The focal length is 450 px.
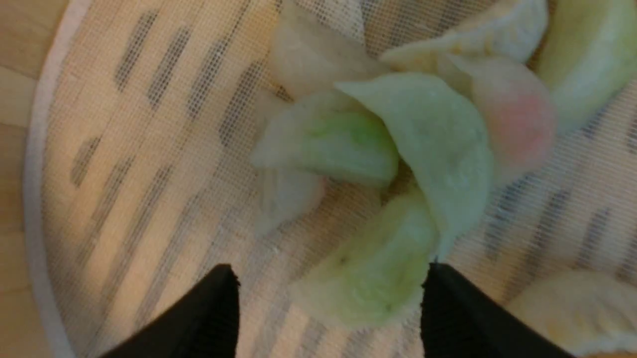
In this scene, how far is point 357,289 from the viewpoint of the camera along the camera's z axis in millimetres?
134

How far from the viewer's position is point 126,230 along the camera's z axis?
0.15 m

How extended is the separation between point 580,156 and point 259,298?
0.365 ft

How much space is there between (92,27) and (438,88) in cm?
11.4

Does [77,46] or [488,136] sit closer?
[488,136]

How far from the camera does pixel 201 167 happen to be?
147mm

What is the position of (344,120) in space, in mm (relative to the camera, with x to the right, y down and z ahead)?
(7, -18, 126)

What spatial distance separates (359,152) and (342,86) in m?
0.02

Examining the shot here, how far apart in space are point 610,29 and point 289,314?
12.6 cm

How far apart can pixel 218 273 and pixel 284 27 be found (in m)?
0.08

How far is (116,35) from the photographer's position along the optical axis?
150 millimetres

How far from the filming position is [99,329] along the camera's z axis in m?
0.14

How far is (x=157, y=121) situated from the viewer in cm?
14.9

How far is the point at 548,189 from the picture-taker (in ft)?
0.47

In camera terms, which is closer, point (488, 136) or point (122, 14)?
point (488, 136)

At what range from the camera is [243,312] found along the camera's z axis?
143 millimetres

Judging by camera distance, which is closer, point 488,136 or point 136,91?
point 488,136

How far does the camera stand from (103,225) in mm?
147

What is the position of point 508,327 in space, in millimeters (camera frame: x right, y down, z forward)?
(35, 27, 83)

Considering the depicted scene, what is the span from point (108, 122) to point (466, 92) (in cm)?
11.3

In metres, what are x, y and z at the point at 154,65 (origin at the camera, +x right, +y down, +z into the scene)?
(-0.055, -0.040, 0.150)
